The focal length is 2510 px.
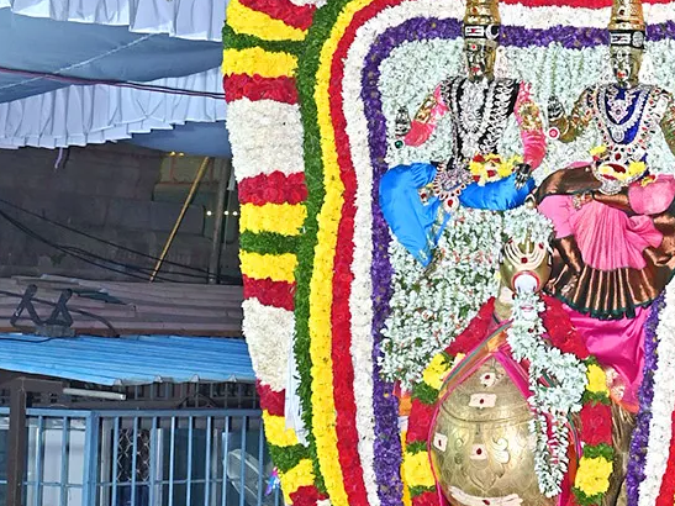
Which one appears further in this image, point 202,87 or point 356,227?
point 202,87

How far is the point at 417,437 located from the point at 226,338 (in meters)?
4.29

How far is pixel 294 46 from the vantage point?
33.4 feet

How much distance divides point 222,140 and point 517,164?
4.30 meters

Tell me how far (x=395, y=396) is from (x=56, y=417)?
1.63 m

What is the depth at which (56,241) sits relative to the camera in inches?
627

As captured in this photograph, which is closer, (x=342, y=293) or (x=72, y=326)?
(x=342, y=293)

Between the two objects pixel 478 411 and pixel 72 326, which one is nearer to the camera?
pixel 478 411

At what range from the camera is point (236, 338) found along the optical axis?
13.9 metres

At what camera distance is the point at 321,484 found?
10116 mm

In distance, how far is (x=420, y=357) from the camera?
388 inches

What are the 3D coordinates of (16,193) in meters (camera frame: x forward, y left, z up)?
(15.65, 2.00, 0.37)

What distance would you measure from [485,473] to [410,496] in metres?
0.51

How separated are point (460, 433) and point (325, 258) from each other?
1.05 meters

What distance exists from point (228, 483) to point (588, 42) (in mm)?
3165

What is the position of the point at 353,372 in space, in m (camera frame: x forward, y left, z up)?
(10.01, -0.06, -0.48)

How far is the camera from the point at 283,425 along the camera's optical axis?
33.3 ft

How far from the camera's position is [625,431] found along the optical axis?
9.42m

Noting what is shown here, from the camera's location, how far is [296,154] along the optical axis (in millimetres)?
10237

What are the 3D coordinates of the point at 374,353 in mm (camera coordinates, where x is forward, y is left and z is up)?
(9992, -148, -401)

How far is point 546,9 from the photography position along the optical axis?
31.8 ft
